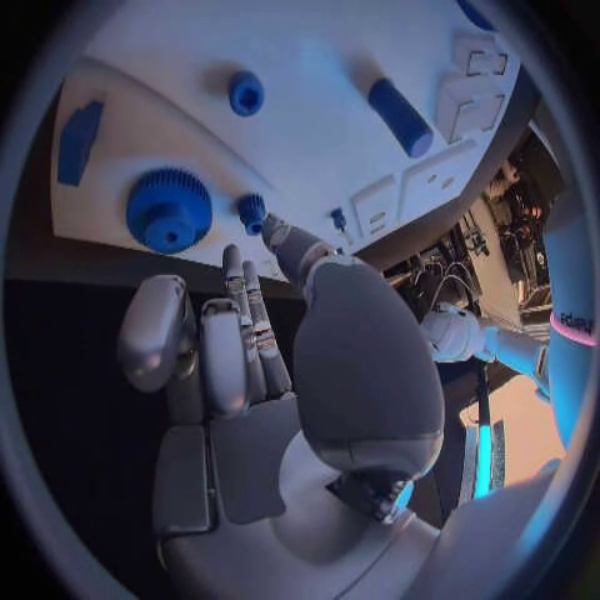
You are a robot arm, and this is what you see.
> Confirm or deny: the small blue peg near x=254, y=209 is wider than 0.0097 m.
Yes.
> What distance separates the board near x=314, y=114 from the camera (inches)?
2.8 in.
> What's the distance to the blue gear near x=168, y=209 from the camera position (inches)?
3.1 in.
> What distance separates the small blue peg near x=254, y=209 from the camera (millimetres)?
120 mm.
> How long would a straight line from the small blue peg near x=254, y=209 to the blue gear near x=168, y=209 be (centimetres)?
6.2 cm.
